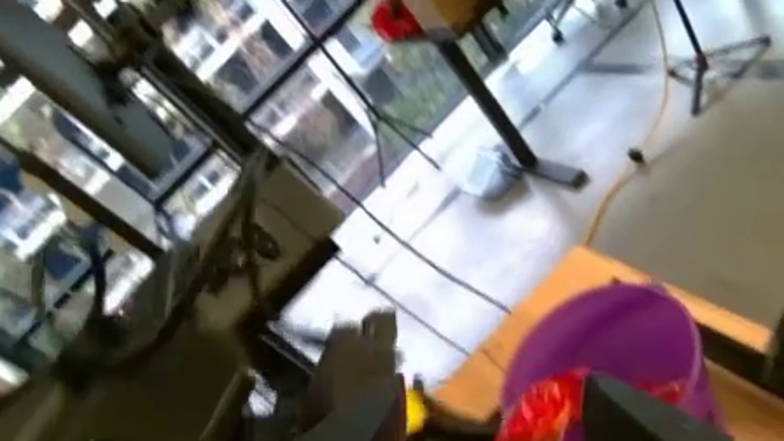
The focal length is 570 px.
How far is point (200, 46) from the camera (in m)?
2.96
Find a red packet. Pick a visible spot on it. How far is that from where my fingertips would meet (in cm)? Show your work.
Where the fingertips would meet: at (503, 396), depth ≈ 10.9 cm
Red packet: at (545, 413), depth ≈ 33.3 cm
Ahead = object depth − fingertip depth = 33.3 − 10.9 = 22.4 cm
Right of the fingertips ≈ 4.6 cm
Down from the fingertips ≈ 4.8 cm
Total distance = √(ahead² + right² + down²) = √(22.4² + 4.6² + 4.8²) = 23.4 cm
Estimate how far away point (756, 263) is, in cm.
153.2
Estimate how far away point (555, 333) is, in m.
0.45
